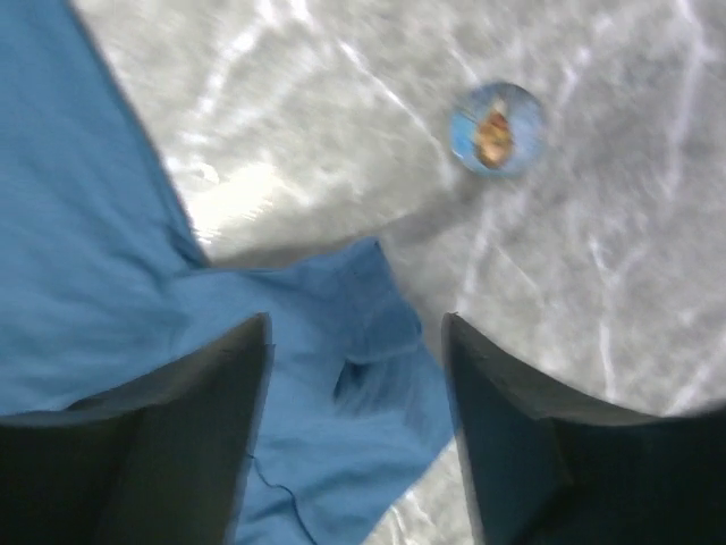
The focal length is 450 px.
Out of the spot at pixel (396, 257) and the spot at pixel (127, 493), which is closer in?
spot at pixel (127, 493)

How far back from the lens is the spot at pixel (340, 439)? Measure in mm.
254

From the camera, how far is the spot at pixel (207, 42)? Measure in mm.
210

How far back from the lens is the spot at pixel (306, 206)? Measure in mm.
227

Using depth, how far is the spot at pixel (154, 348) from the spot at pixel (127, 493)? Measure in mm.
205

Estimate depth: the spot at pixel (656, 125). Measure in mm.
208

Please report the distance between the lens and the spot at pixel (154, 348). Measure in mm.
251

what is distance between the spot at pixel (207, 42) and the spot at pixel (656, 125)
Measure in mm.
216

